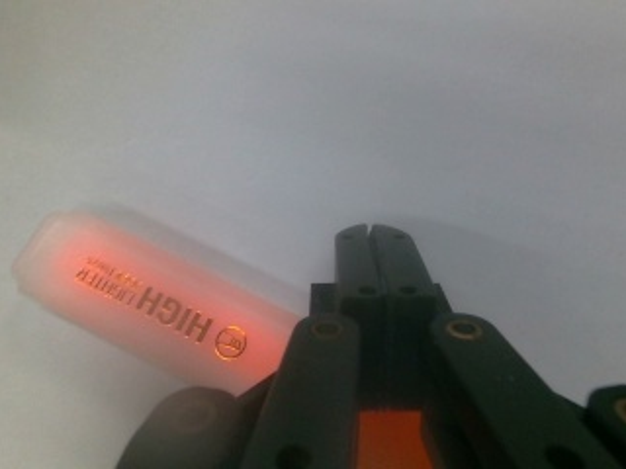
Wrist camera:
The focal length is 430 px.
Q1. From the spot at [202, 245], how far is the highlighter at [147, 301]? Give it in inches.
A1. 0.8 inches

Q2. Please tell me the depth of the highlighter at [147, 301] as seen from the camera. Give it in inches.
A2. 4.6 inches

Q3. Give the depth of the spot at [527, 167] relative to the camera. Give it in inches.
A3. 4.7 inches

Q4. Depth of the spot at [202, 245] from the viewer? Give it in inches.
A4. 4.8 inches

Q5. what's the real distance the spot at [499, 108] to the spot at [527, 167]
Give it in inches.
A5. 0.8 inches

